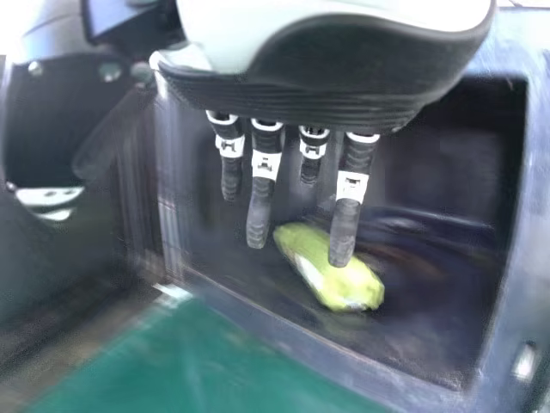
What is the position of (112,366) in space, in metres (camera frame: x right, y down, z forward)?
(-0.169, 0.148, 0.239)

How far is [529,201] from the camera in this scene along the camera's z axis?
0.133 meters

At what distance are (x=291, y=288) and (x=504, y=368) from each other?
0.679 feet

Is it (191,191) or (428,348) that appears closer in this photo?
(428,348)

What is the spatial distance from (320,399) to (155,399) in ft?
0.435

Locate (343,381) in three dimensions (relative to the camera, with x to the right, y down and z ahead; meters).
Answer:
(0.035, 0.144, 0.233)

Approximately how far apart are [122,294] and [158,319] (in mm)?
51

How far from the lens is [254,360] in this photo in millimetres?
268

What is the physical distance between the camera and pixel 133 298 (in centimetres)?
29.7

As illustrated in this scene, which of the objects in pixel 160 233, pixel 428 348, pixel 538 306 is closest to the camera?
pixel 538 306

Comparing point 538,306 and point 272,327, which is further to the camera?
point 272,327

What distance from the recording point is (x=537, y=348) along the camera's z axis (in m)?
0.136

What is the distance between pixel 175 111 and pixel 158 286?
194mm

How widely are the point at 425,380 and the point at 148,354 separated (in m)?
0.240

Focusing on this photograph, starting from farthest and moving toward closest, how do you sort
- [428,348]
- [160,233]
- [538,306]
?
[160,233]
[428,348]
[538,306]

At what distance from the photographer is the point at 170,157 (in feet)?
1.100

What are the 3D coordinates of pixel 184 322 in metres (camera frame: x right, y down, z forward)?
(-0.121, 0.127, 0.313)

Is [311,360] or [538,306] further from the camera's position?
[311,360]

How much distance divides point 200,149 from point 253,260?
140mm

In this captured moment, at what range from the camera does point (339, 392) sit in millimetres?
231

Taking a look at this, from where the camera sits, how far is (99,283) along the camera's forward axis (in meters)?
0.261

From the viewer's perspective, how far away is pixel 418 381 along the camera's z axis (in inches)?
7.55

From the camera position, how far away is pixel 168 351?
0.272 meters
